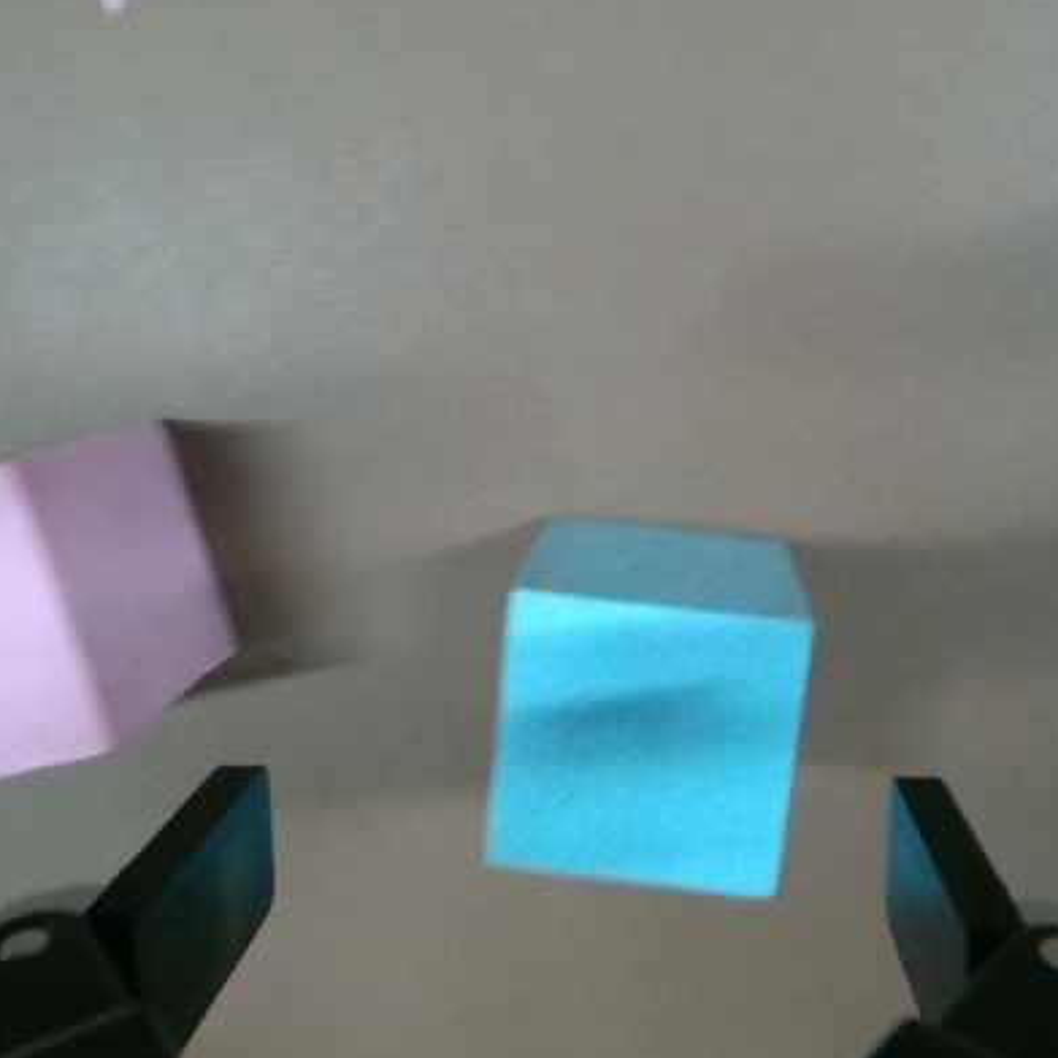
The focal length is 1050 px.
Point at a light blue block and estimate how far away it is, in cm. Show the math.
Position in the image: (653, 707)
Endpoints: (499, 687), (802, 725)
Span in the image = sqrt((802 - 499)**2 + (725 - 687)**2) = 305 px
Actual span ~ 6.0 cm
Depth = focal length * actual span / span in the image = 1050 * 6.0 / 305 = 20.7 cm
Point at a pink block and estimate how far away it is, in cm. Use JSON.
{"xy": [4, 610], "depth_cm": 21.2}
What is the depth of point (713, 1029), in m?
0.28
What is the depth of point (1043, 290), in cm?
25.0
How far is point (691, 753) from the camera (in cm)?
20.7
